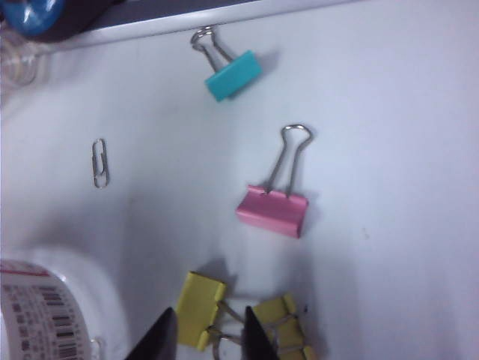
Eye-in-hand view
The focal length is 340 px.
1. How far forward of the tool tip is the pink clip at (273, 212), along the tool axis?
46 mm
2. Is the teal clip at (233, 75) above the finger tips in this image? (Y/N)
Y
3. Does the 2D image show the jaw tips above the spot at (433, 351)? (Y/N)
Y
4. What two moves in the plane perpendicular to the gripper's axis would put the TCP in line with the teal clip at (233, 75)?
2 mm to the right, then 40 mm up
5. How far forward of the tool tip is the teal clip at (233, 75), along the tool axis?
98 mm
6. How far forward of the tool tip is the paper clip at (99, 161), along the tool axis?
93 mm
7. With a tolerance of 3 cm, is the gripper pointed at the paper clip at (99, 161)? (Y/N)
N
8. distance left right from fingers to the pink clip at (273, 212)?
20 mm to the right
